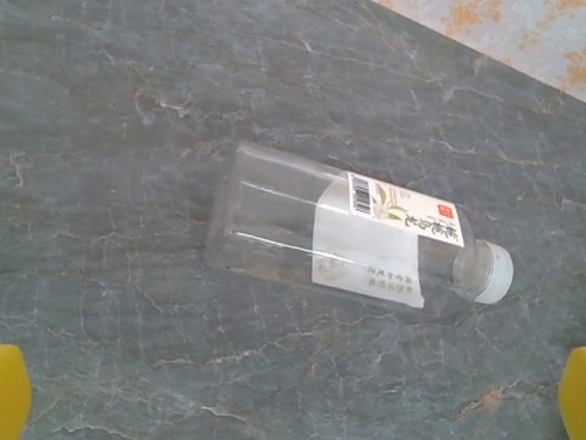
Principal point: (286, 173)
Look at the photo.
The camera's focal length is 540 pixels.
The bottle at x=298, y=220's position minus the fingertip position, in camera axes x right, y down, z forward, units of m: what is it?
(0.005, -0.009, 0.202)
